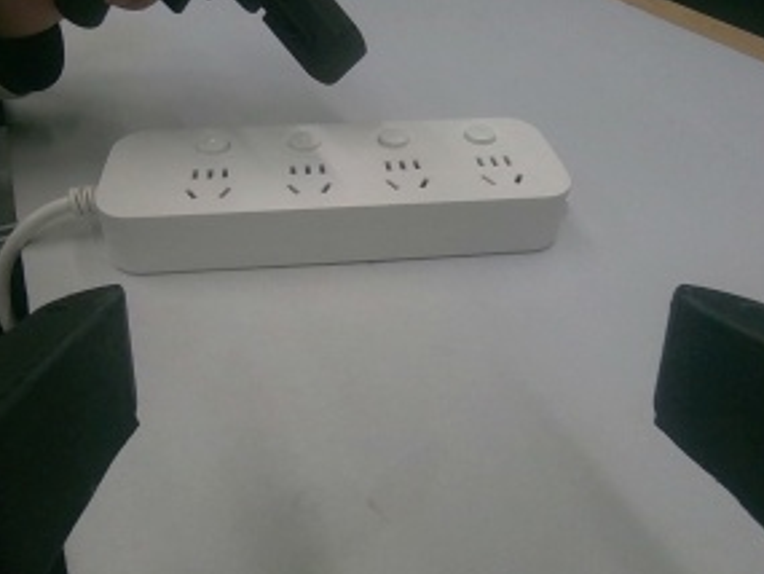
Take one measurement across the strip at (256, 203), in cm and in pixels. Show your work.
Real size: about 24.2 cm
Endpoints: (12, 239), (559, 159)
Apparent size = sqrt((559 - 12)^2 + (239 - 159)^2) = 553 px
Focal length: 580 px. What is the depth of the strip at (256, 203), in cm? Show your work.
Depth = focal length * real size / apparent size = 580 * 24.2 / 553 = 25.4 cm
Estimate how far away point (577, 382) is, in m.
0.211
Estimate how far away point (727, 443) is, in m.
0.081
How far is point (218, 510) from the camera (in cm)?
17.4
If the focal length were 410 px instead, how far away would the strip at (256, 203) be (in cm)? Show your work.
Depth = focal length * real size / apparent size = 410 * 24.2 / 553 = 17.9 cm
